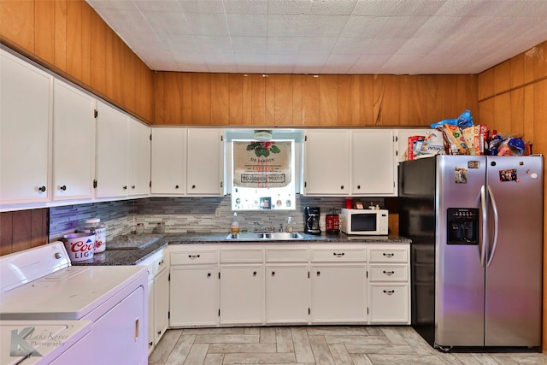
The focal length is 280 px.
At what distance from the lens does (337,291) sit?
9.09ft

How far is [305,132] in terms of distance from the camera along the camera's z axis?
302cm

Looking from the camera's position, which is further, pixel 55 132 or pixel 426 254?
pixel 426 254

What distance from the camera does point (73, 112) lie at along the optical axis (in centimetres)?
169

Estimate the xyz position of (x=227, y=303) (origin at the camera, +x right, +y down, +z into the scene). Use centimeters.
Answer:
(-44, 117, 272)

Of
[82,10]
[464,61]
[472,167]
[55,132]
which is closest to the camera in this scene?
[55,132]

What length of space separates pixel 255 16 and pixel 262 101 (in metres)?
1.12

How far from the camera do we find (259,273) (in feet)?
9.00

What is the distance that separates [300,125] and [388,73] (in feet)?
3.83

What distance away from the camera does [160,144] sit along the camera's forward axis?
294cm

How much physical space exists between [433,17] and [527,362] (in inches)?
111

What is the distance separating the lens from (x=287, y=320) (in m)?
2.74

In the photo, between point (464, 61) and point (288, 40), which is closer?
point (288, 40)

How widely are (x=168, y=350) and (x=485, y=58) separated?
4.05 m

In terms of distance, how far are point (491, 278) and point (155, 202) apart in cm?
334

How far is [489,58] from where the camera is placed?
9.23ft

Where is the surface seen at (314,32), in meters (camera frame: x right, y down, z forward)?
(0.34, -1.24, 2.34)

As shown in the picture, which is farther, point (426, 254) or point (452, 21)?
point (426, 254)

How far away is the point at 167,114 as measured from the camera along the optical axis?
10.4ft

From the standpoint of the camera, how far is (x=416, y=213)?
2725 mm

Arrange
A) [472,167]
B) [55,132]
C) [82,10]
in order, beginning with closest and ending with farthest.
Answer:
[55,132] < [82,10] < [472,167]

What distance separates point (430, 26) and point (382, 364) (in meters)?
2.72

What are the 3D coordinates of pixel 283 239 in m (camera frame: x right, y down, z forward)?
(0.10, 0.56, 2.78)
